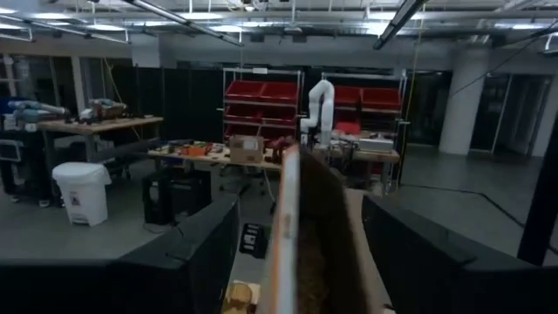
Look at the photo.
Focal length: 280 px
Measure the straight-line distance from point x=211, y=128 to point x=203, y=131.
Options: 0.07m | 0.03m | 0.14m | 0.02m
0.14m
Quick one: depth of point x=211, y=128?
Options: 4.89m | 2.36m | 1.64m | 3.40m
4.89m
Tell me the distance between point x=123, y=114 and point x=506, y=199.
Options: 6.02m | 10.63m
6.02m
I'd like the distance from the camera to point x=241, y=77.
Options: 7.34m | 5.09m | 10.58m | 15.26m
5.09m
